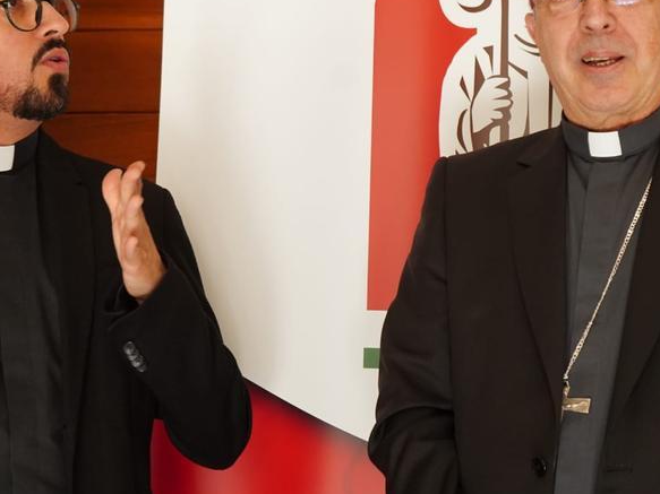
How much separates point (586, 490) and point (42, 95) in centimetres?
138

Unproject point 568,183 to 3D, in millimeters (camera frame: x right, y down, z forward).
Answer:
(435, -116, 2211)

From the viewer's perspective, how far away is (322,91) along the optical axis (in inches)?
118

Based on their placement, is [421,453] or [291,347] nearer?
[421,453]

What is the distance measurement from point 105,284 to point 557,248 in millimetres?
916

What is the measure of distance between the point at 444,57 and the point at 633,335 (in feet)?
3.85

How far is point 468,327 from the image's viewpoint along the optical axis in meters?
2.10

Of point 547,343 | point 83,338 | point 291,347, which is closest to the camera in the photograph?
point 547,343

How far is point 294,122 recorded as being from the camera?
3.00m

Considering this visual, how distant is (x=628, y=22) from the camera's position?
218 centimetres

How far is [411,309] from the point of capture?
2.18m

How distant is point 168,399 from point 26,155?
0.66 meters

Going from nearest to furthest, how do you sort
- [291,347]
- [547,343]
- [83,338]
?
1. [547,343]
2. [83,338]
3. [291,347]

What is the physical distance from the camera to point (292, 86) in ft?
9.88

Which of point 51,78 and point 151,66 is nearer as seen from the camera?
point 51,78

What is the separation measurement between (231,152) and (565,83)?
1.05 m

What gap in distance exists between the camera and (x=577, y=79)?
7.23 ft

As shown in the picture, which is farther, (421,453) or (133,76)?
(133,76)

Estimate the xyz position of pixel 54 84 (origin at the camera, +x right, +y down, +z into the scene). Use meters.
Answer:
(-0.57, -0.34, 2.60)

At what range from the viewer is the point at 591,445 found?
1.98 metres

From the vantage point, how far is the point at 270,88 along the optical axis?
3028 mm

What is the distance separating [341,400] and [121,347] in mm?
818

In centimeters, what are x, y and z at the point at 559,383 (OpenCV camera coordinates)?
(38, 22, 199)
